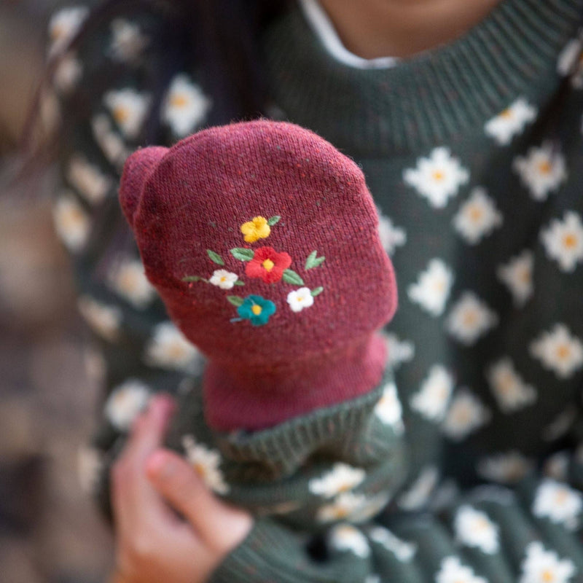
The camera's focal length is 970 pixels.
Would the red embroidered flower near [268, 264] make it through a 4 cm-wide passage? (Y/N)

Y

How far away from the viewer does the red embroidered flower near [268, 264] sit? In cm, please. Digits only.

42.8

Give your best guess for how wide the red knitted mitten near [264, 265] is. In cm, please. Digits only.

10.3

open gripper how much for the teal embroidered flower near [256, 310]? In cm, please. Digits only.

1.8

